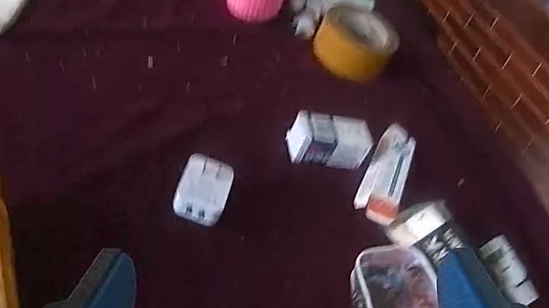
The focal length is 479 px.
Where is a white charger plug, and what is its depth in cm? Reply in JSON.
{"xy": [202, 200], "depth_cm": 37.8}
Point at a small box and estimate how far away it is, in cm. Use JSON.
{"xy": [329, 138], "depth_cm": 46.7}
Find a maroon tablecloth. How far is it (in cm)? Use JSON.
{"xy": [125, 87], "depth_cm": 47.3}
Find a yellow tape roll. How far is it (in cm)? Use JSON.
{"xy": [354, 45], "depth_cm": 59.6}
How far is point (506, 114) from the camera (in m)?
1.178
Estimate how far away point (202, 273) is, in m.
0.357
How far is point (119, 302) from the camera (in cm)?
10.2
